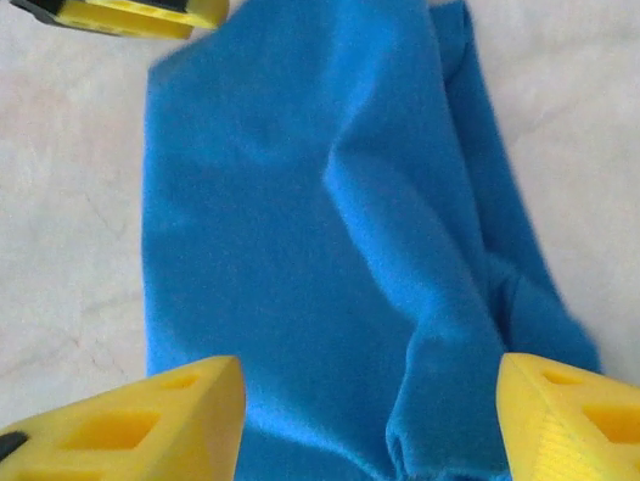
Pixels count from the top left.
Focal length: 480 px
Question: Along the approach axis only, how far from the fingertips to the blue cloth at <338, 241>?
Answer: About 0.096 meters along the axis.

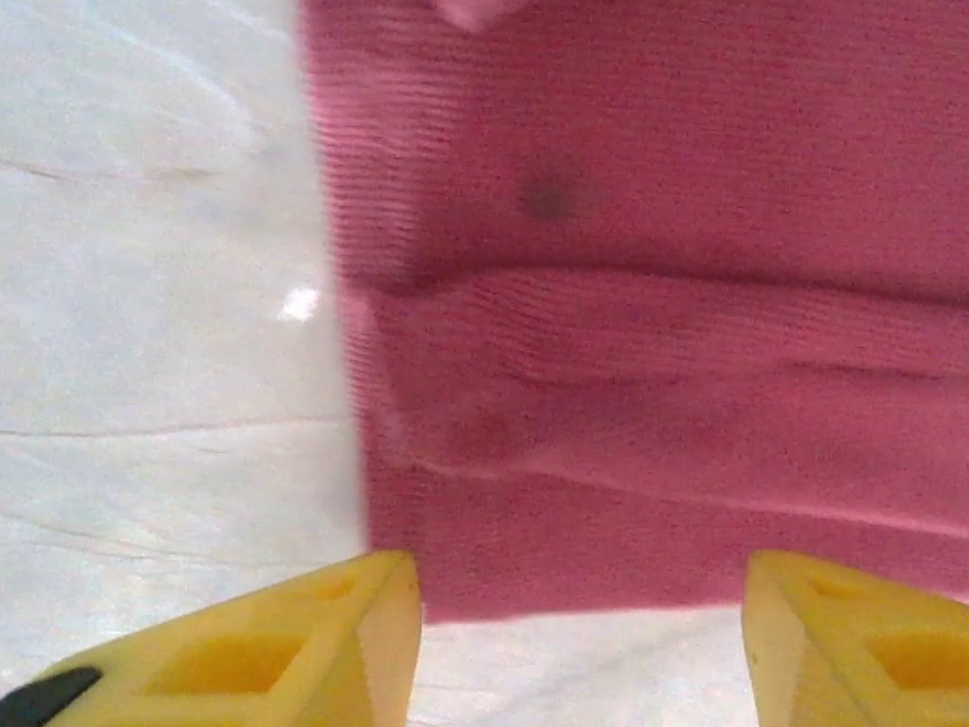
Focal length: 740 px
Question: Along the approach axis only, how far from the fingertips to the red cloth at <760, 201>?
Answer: About 0.051 meters along the axis.

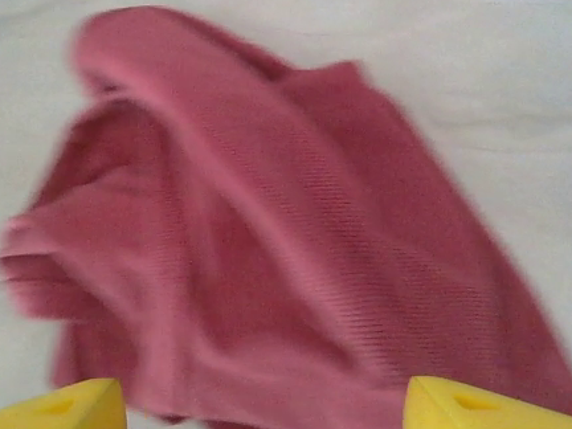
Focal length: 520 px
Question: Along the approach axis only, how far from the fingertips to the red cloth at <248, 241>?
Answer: About 0.101 meters along the axis.

